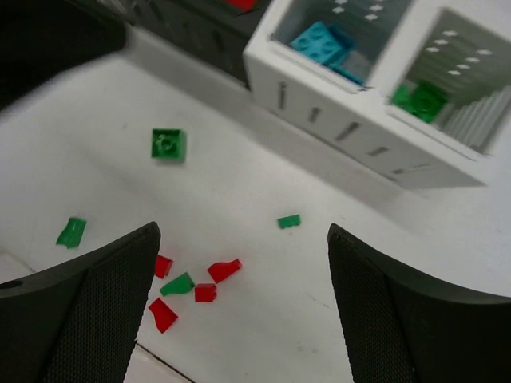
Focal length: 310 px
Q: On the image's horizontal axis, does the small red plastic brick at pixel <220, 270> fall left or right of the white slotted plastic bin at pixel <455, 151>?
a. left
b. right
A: a. left
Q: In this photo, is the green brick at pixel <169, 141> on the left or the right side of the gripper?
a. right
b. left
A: b. left
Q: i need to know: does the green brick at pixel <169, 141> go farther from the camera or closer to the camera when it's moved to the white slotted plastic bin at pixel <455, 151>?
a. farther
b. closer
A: b. closer
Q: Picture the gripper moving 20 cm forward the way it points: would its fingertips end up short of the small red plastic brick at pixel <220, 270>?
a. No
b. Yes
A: a. No
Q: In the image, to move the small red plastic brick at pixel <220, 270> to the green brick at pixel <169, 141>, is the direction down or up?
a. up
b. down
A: a. up
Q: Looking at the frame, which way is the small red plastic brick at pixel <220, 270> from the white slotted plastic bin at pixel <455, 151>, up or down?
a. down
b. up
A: a. down
